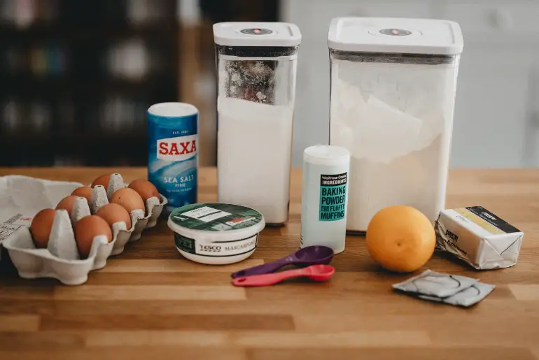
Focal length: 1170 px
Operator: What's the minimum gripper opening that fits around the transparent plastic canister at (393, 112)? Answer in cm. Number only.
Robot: 14
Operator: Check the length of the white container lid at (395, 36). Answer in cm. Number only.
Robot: 15
